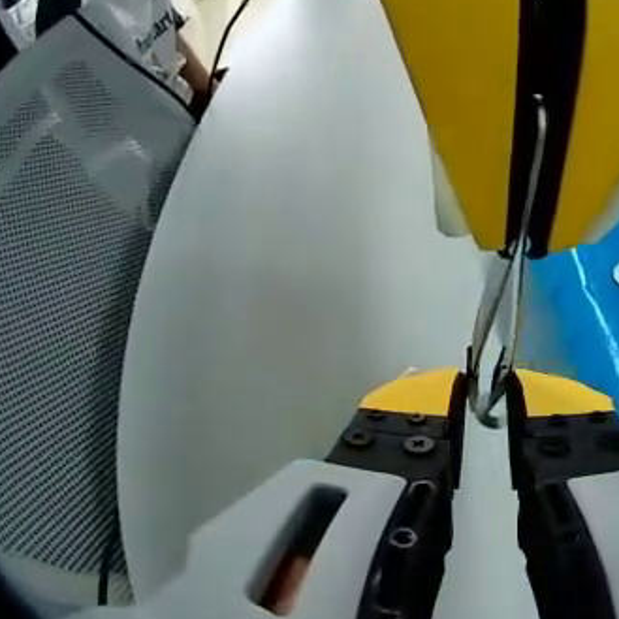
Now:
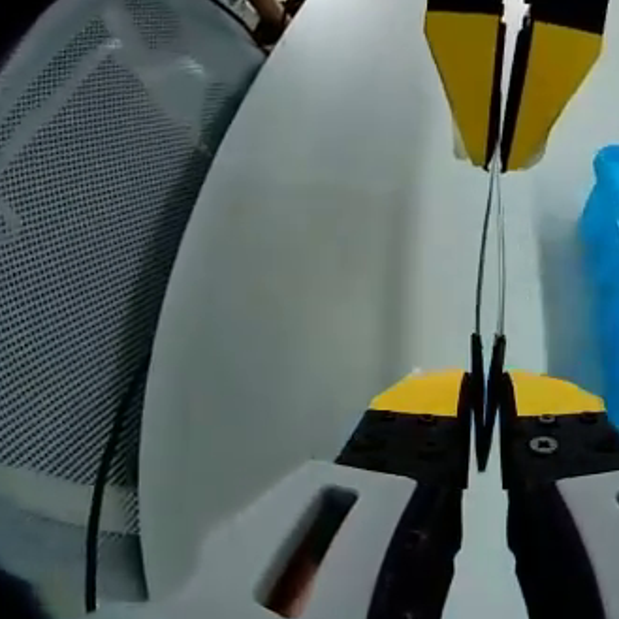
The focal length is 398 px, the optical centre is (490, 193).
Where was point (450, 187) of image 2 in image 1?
[386, 223]
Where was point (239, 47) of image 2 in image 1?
[170, 116]
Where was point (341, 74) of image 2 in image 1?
[270, 130]
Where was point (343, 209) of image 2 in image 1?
[284, 261]
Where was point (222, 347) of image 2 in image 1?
[185, 412]
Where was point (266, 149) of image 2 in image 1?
[204, 212]
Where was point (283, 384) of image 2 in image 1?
[248, 443]
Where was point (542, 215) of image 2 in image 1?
hidden
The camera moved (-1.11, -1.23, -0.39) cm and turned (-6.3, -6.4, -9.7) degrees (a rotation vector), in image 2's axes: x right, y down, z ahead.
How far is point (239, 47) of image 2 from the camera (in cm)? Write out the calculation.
Match in image 1: (170, 116)
Lens distortion: too large to triangulate
Depth ≈ 26.9 cm
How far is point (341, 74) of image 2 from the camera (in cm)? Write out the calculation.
Match in image 1: (270, 130)
Lens distortion: too large to triangulate
Depth ≈ 29.4 cm
